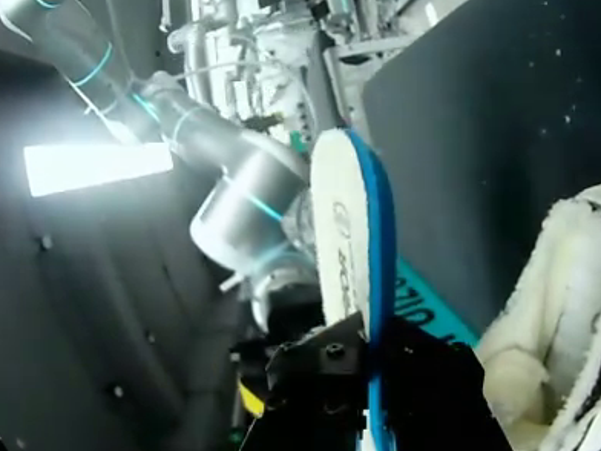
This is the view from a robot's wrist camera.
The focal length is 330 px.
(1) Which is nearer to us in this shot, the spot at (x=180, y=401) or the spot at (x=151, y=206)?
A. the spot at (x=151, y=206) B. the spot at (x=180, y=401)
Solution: B
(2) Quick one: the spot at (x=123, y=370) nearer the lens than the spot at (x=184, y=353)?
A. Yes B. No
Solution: A
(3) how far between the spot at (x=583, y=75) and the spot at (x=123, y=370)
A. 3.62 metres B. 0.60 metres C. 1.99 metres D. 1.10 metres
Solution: A
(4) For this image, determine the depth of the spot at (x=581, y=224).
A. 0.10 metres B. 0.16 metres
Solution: A
